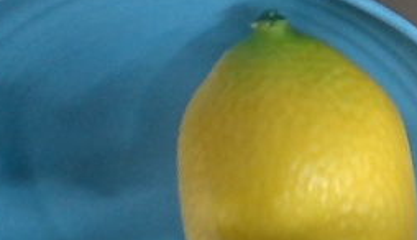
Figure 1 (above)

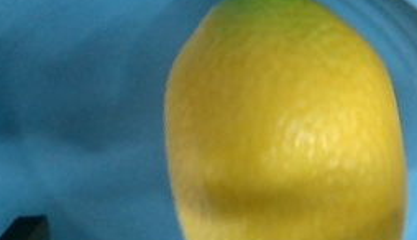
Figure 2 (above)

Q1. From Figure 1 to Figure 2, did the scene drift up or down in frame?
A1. up

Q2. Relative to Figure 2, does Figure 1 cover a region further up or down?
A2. up

